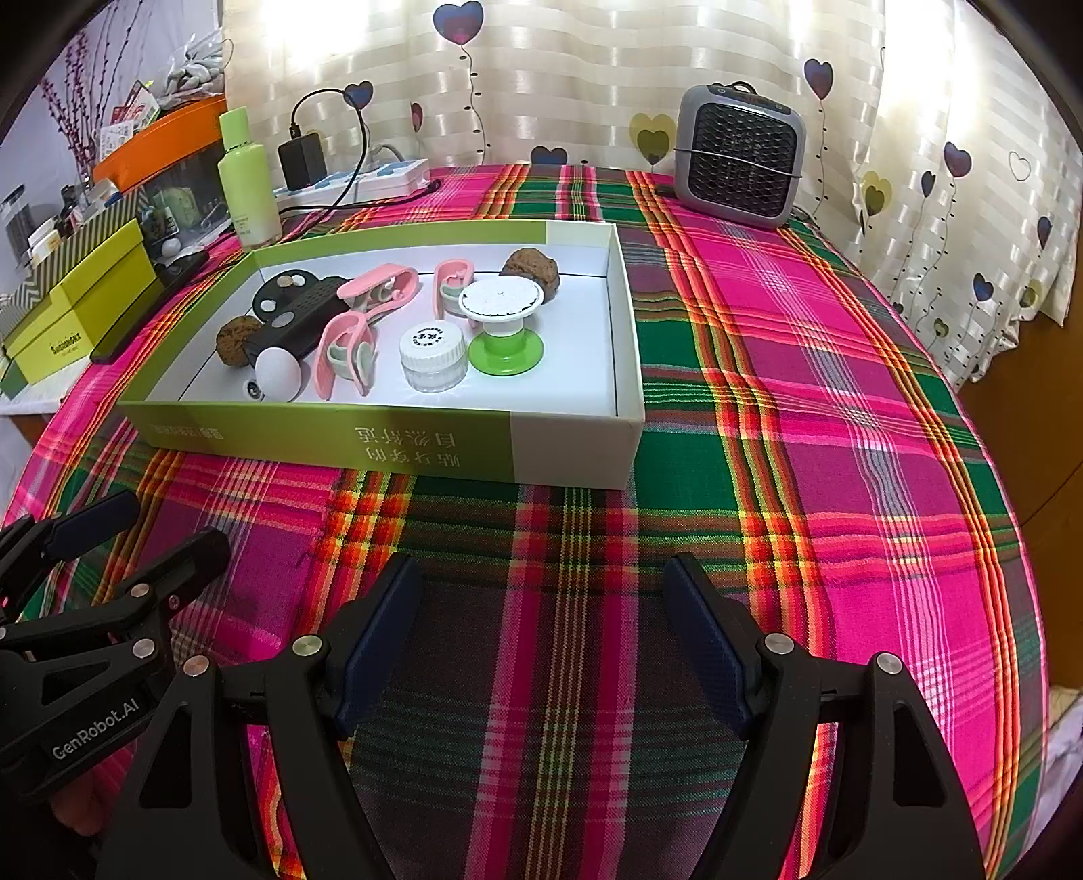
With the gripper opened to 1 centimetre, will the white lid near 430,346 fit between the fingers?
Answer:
No.
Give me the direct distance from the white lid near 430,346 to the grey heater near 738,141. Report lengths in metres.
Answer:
0.327 metres.
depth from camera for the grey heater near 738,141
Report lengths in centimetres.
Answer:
25.2 centimetres.
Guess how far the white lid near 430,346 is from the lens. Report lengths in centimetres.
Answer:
15.7 centimetres.
